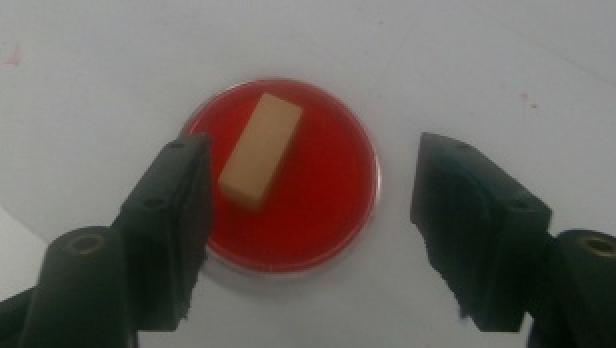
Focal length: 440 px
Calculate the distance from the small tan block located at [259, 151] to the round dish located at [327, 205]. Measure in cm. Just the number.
3.8
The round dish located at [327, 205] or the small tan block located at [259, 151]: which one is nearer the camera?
small tan block
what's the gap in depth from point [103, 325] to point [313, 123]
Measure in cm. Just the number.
11.8
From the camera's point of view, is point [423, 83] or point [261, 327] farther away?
point [423, 83]
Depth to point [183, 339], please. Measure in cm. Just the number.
15.5
